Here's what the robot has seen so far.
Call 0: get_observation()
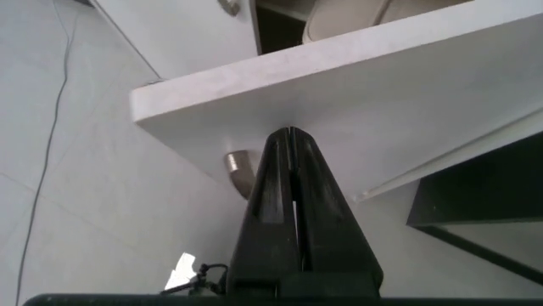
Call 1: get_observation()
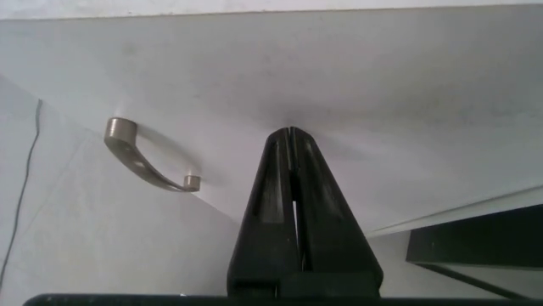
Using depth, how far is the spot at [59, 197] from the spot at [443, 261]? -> Measured point to point, the spot at [59, 197] and the spot at [443, 261] are 47.9 in apart.
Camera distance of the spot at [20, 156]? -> The distance between the camera and the spot at [20, 156] comes out to 43.5 in.
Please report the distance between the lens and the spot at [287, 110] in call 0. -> The spot at [287, 110] in call 0 appears at a camera distance of 6.4 in.
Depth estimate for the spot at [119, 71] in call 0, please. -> As far as I can tell, the spot at [119, 71] in call 0 is 45.3 in from the camera.
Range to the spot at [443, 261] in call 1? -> Seen from the camera, the spot at [443, 261] in call 1 lies at a depth of 22.9 in.
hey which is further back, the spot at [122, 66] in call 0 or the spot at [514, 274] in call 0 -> Given the spot at [122, 66] in call 0 and the spot at [514, 274] in call 0, the farther one from the lens is the spot at [122, 66] in call 0.
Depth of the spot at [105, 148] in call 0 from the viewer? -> The distance from the camera to the spot at [105, 148] in call 0 is 41.7 in.
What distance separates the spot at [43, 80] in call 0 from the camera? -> The estimated depth of the spot at [43, 80] in call 0 from the camera is 46.9 in.
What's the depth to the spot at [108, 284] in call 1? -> The spot at [108, 284] in call 1 is at a depth of 35.2 in.
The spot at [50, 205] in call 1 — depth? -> The photo places the spot at [50, 205] in call 1 at a depth of 39.6 in.
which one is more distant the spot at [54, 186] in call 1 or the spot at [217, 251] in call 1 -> Comparing the spot at [217, 251] in call 1 and the spot at [54, 186] in call 1, the more distant object is the spot at [54, 186] in call 1.
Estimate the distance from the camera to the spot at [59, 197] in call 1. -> Seen from the camera, the spot at [59, 197] in call 1 lies at a depth of 39.8 in.
